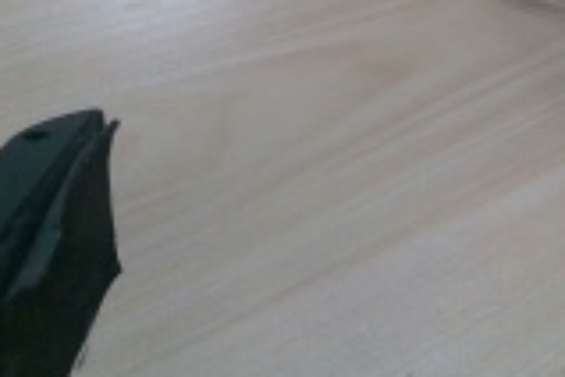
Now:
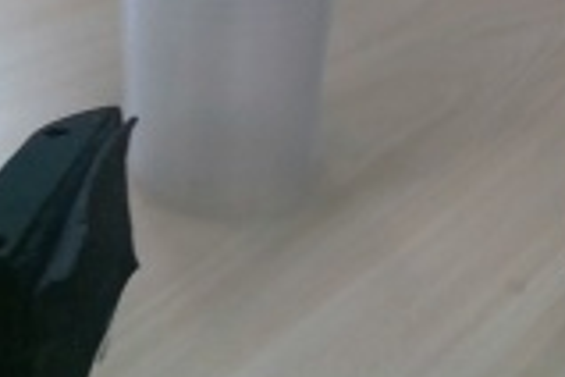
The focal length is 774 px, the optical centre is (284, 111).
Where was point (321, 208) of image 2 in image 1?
out of view
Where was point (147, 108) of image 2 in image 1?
out of view
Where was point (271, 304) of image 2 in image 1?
out of view
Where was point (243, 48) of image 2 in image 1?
out of view
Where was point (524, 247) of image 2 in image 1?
out of view
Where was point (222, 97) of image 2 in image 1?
out of view
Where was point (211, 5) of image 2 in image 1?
out of view
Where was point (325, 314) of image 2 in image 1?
out of view
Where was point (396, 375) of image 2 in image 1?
out of view
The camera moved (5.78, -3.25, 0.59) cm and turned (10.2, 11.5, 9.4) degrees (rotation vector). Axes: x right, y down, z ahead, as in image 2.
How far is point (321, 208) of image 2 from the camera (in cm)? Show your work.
Same point in image 1: out of view, so can't triangulate
Estimated depth: about 28.2 cm
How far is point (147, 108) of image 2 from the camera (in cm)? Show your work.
Same point in image 1: out of view, so can't triangulate
Estimated depth: about 25.6 cm
